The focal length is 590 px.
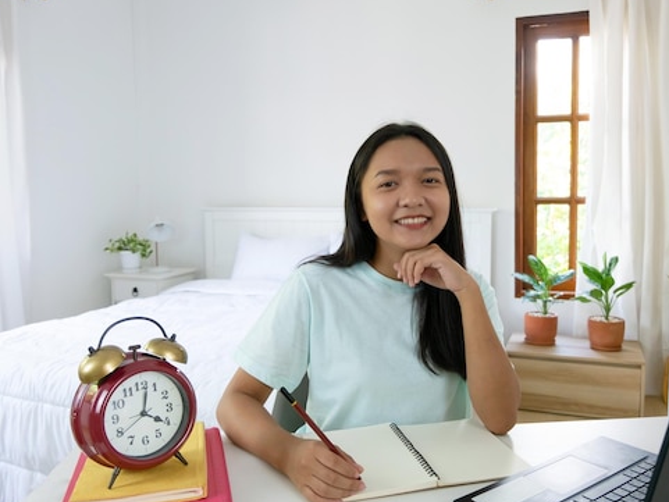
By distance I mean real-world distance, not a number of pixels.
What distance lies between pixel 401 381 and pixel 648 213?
2.46 meters

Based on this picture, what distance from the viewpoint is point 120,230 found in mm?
4212

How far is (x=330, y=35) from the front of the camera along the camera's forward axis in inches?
147

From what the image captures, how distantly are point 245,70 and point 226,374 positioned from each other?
2669mm

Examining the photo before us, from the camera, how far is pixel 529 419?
283cm

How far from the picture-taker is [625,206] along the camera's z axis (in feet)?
9.89

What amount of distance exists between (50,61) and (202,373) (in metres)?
2.71

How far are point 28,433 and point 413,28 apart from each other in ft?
9.48

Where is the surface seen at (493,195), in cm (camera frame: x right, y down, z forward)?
(94, -33, 343)

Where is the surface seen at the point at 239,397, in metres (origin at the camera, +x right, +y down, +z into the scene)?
(-0.16, 0.25, 1.02)

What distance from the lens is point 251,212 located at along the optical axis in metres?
3.94

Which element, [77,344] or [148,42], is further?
[148,42]

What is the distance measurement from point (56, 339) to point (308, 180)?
6.47 ft

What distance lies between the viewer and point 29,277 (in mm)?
3501

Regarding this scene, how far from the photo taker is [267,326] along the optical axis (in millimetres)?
1104

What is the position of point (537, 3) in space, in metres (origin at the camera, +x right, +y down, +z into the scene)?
(1.14, -1.39, 3.25)

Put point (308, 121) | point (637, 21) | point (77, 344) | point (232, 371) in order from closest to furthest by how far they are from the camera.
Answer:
point (232, 371) → point (77, 344) → point (637, 21) → point (308, 121)

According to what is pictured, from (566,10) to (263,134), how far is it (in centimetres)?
200

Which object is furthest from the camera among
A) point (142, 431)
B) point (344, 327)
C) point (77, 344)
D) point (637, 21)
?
point (637, 21)

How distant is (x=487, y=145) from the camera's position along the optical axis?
341 centimetres

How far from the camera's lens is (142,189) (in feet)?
14.2

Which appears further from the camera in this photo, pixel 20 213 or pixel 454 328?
pixel 20 213
